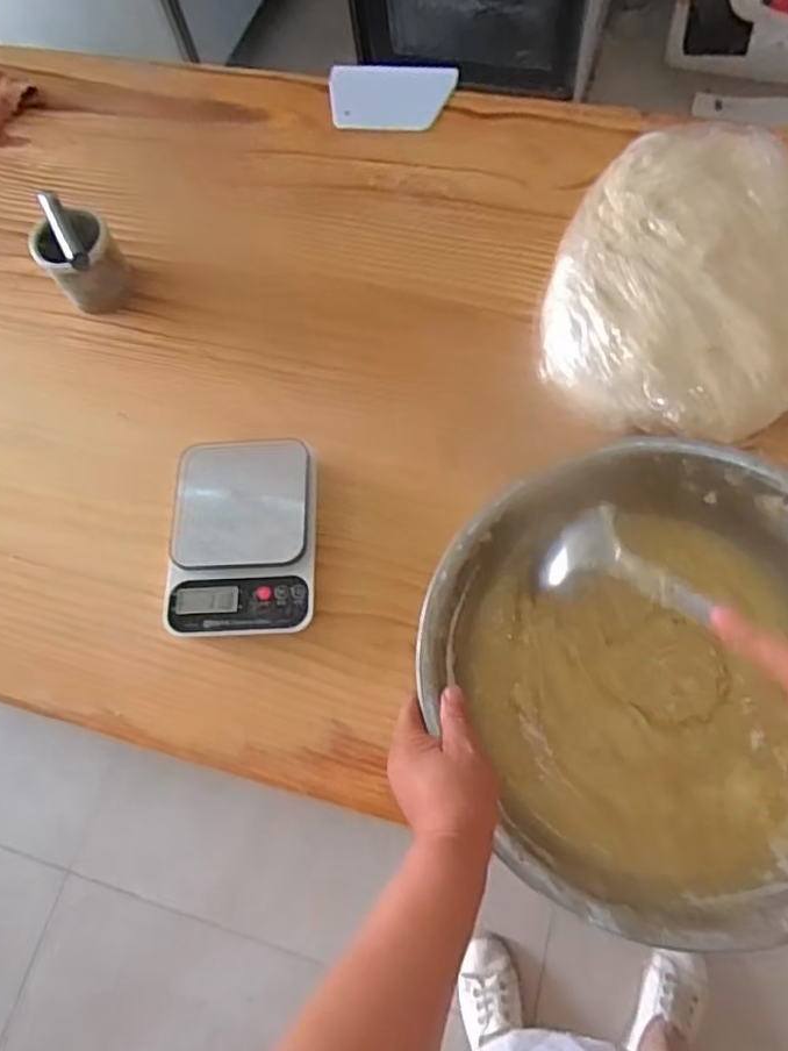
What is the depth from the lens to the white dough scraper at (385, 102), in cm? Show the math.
Opposite edges: (327, 85), (456, 87)
Actual size across the view: about 14.7 cm
Size in the image = sqrt((456 - 327)^2 + (87 - 85)^2) = 129 px
Focal length: about 720 px
Depth = focal length * actual size / size in the image = 720 * 14.7 / 129 = 82.0 cm
